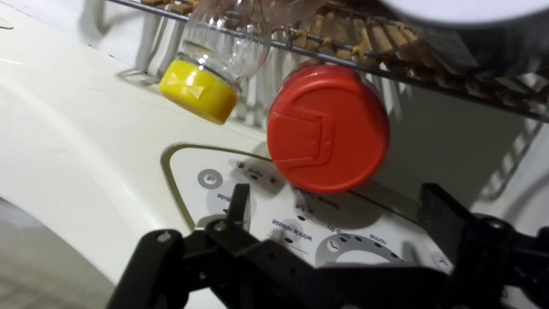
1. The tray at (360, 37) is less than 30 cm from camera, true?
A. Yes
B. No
A
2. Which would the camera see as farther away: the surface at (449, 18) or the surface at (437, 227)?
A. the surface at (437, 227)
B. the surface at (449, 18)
A
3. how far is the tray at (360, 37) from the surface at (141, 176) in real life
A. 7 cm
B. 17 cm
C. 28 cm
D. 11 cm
B
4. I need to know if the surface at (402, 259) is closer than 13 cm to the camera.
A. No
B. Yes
A
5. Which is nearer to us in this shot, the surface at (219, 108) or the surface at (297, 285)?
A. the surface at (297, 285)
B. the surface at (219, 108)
A
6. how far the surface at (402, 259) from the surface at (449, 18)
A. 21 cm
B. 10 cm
A
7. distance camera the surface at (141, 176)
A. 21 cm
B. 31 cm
A
